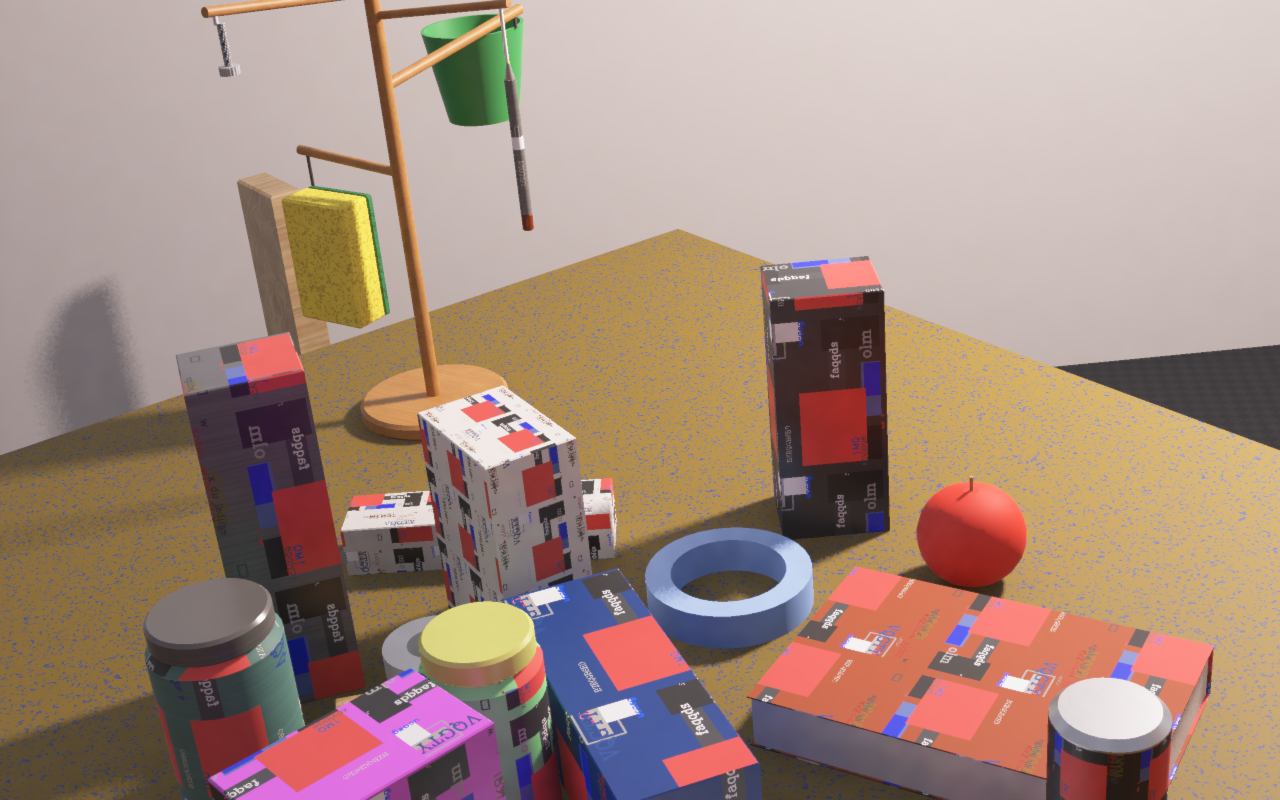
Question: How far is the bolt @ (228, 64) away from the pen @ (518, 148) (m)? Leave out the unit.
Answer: 0.22

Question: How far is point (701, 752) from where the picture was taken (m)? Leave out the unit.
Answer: 0.82

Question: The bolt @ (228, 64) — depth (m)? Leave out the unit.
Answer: 1.12

